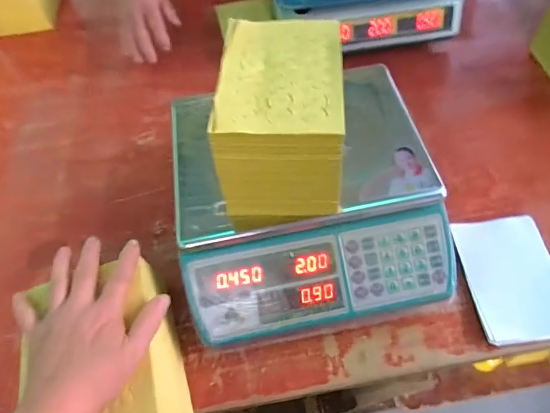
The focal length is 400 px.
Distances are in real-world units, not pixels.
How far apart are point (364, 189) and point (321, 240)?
7.3 cm

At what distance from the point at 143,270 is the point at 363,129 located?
0.969ft

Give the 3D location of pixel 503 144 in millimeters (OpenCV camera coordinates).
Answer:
(341, -93, 571)

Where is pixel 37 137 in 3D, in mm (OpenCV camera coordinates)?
(-381, -111, 675)

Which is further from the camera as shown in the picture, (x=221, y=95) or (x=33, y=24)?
(x=33, y=24)

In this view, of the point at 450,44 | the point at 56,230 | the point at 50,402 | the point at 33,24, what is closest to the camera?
the point at 50,402

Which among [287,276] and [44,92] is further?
[44,92]

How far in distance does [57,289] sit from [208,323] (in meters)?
0.147

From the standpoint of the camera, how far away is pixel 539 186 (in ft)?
1.716

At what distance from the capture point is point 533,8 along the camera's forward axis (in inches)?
29.98

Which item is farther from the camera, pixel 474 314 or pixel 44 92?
pixel 44 92

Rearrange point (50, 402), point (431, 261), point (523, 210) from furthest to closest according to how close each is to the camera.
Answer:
1. point (523, 210)
2. point (431, 261)
3. point (50, 402)

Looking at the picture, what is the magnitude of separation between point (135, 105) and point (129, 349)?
0.462 metres

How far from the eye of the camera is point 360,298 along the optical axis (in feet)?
1.411

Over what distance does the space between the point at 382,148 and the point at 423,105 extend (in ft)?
0.730

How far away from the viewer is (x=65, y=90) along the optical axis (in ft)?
2.407

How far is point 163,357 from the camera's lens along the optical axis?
16.83 inches

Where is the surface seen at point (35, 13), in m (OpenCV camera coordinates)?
(-0.462, -0.372, 0.810)

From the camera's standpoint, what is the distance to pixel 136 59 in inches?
28.52

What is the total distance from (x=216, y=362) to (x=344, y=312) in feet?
0.513

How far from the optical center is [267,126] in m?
0.347

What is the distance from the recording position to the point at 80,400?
328mm

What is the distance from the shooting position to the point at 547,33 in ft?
2.013
